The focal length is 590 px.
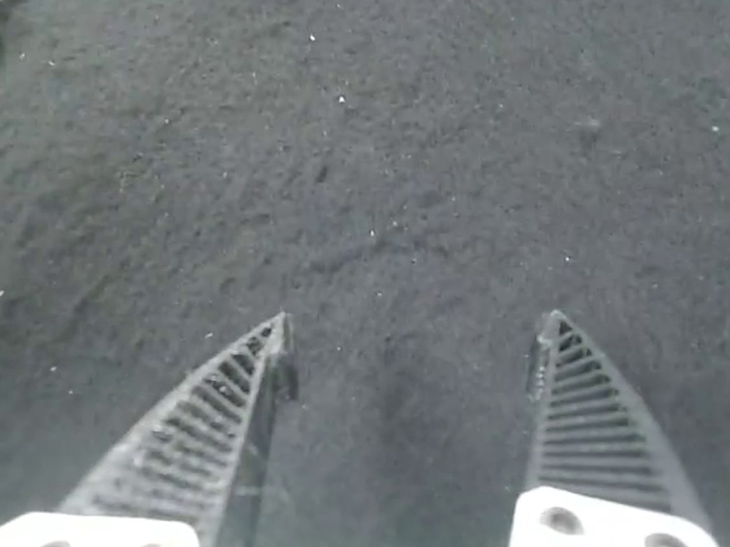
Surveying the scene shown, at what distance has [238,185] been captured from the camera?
176 millimetres

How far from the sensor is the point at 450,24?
0.200 m

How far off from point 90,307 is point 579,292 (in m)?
0.140

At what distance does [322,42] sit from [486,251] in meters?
0.087

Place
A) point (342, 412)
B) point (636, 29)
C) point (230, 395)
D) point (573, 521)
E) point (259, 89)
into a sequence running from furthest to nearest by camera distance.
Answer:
1. point (636, 29)
2. point (259, 89)
3. point (342, 412)
4. point (230, 395)
5. point (573, 521)

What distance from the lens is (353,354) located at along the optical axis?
16.6 centimetres

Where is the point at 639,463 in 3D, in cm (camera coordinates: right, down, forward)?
(4.1, 2.9, 9.1)

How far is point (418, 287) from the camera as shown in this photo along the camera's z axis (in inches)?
6.80

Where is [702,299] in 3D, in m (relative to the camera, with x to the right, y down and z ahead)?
(0.100, 0.008, 0.180)

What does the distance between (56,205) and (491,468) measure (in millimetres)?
142

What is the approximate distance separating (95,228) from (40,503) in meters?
0.073

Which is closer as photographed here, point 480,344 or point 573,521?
point 573,521

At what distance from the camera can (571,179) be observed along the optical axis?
0.615ft

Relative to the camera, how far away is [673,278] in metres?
0.181

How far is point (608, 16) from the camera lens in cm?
20.7

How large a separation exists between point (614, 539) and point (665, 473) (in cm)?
1.9

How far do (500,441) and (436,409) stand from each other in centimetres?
1.9

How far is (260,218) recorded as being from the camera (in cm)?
17.4

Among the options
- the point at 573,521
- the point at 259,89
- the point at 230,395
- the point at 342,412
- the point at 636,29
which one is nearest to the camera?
the point at 573,521

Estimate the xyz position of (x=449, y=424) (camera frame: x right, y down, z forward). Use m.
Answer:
(0.023, 0.041, 0.163)

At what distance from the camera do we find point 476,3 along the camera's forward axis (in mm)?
203

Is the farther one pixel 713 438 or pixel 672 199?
pixel 672 199
